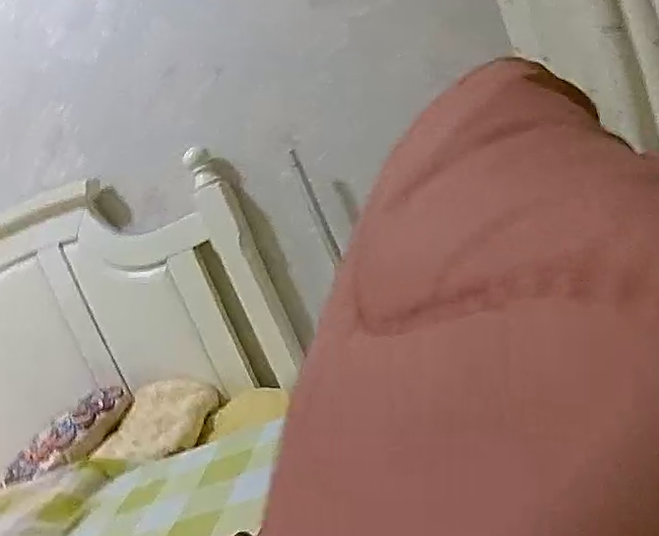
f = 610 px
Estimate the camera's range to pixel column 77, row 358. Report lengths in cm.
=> 145.2 cm
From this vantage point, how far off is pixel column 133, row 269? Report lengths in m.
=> 1.378 m
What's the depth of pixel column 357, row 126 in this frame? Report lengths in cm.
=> 128.6 cm
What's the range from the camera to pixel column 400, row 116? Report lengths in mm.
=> 1267 mm
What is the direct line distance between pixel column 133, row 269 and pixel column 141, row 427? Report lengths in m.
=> 0.381 m
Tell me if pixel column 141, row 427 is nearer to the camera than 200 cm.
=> yep
